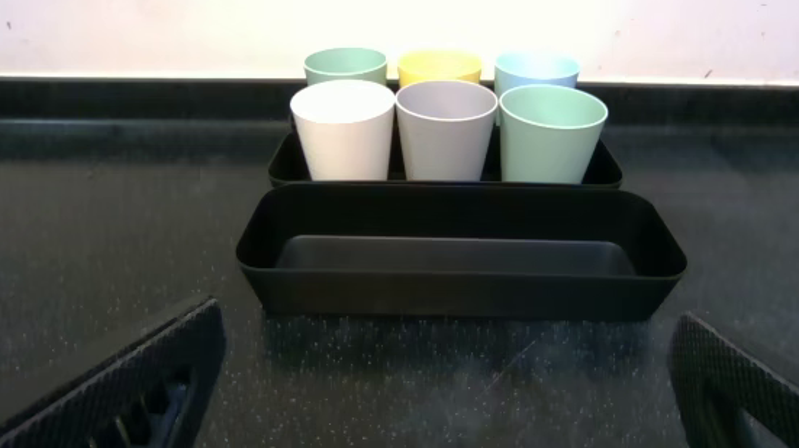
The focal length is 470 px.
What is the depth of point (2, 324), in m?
0.28
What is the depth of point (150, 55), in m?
0.48
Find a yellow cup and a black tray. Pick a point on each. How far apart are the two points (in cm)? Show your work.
Yellow cup: pixel (440, 64), depth ~ 42.7 cm
Black tray: pixel (395, 250), depth ~ 33.7 cm
Difference across the image ~ 16.0 cm
Depth difference = 42.7 - 33.7 = 9.0 cm
Total distance = sqrt(difference across the image**2 + depth difference**2) = sqrt(16.0**2 + 9.0**2) = 18.4 cm
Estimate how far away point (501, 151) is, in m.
0.36
